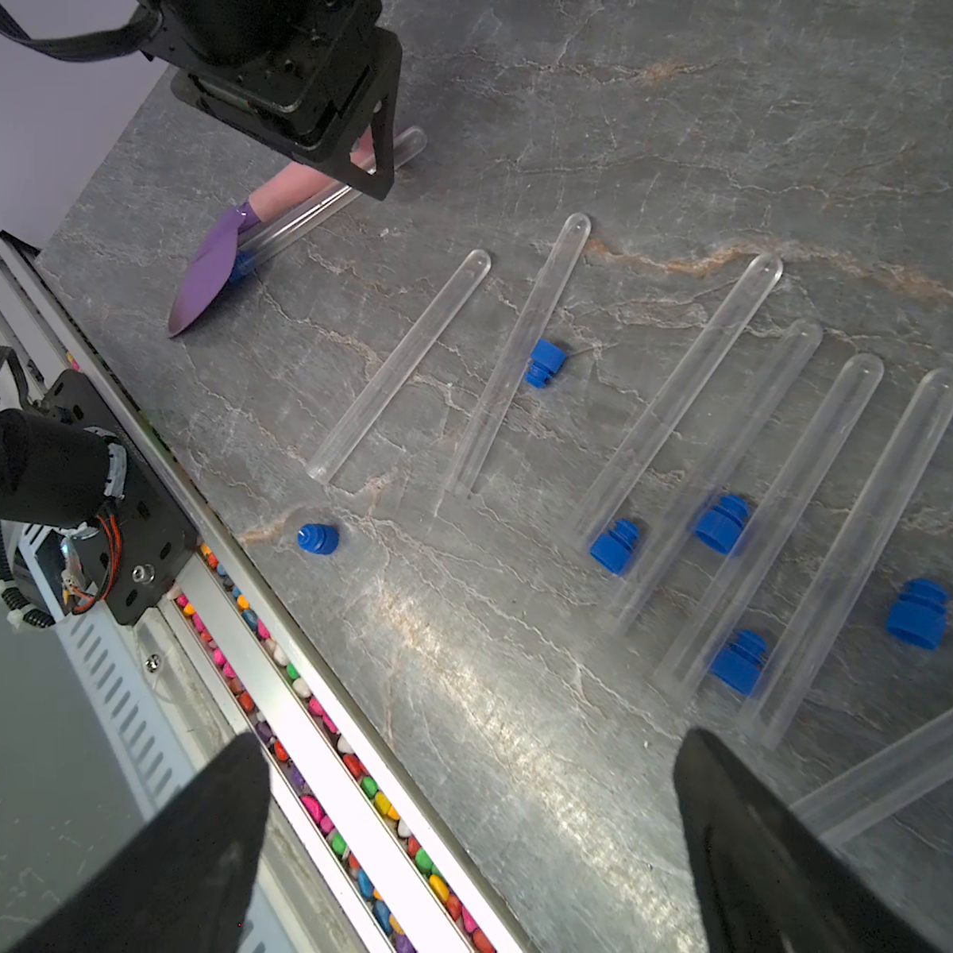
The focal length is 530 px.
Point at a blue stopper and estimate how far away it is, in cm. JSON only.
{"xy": [917, 617], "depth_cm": 18.7}
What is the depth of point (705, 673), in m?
0.216
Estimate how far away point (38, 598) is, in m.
0.370
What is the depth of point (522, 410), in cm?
27.2
